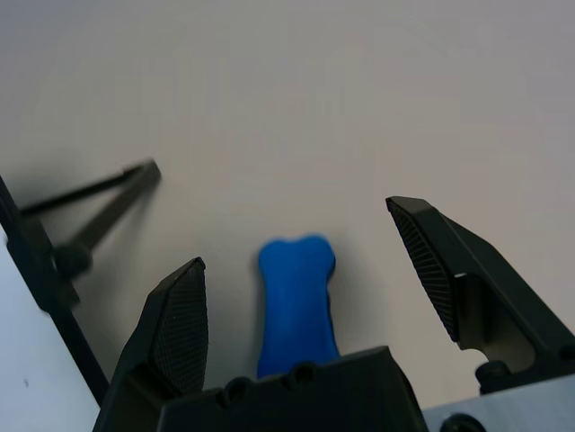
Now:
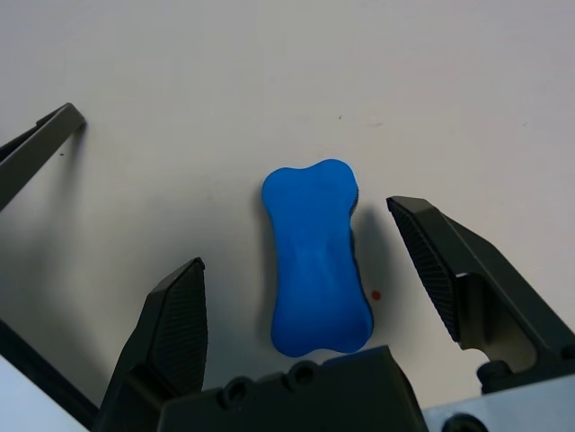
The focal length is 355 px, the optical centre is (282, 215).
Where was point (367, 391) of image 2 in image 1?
on the gripper
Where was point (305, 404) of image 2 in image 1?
on the gripper
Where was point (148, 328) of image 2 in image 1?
on the gripper
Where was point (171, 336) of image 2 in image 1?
on the gripper
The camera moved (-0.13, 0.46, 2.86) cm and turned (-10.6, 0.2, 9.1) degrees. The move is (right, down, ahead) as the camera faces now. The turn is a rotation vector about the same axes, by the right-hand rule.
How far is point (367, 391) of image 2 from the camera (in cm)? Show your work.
Match in image 1: it moves with the camera, so can't triangulate
Depth by eye ~ 6.0 cm
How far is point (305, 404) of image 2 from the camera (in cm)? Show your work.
Match in image 1: it moves with the camera, so can't triangulate
Depth by eye ~ 6.2 cm
